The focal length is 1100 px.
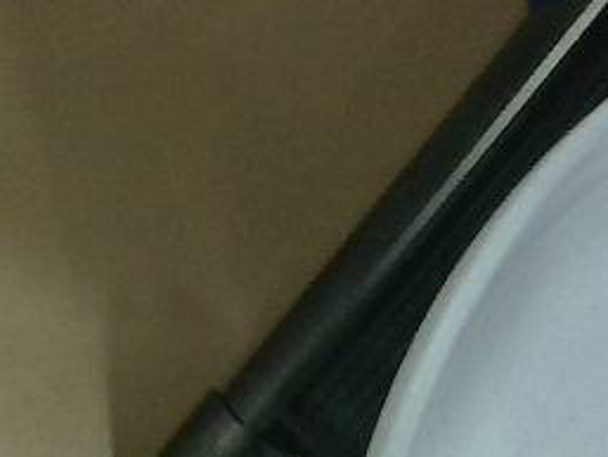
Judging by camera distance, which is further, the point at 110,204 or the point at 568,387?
the point at 110,204

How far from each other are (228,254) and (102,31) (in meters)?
0.061

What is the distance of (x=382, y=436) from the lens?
0.155 meters

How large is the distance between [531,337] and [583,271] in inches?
0.56

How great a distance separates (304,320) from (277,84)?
0.189ft

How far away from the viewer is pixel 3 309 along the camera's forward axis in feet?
0.866

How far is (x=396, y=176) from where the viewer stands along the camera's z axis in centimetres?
27.6

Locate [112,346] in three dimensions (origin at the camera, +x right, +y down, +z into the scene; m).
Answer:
(-0.048, 0.029, 0.270)

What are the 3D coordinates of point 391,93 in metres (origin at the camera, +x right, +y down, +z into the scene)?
(0.021, -0.033, 0.273)

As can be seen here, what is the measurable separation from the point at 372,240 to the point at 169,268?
0.165 ft

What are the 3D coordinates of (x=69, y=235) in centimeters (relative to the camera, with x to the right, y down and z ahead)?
(-5.7, 0.2, 26.4)

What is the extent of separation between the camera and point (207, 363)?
0.904 ft

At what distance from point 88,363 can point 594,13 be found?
14.6 cm

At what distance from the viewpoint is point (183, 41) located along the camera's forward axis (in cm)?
26.2

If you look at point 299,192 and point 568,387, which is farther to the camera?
point 299,192

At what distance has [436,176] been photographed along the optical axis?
0.863ft

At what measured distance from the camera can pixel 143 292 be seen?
26.9 cm

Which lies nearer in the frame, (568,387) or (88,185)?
(568,387)

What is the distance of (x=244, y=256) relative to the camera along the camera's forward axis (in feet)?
0.893

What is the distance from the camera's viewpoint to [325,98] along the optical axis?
10.63 inches

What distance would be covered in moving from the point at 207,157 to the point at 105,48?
35 mm
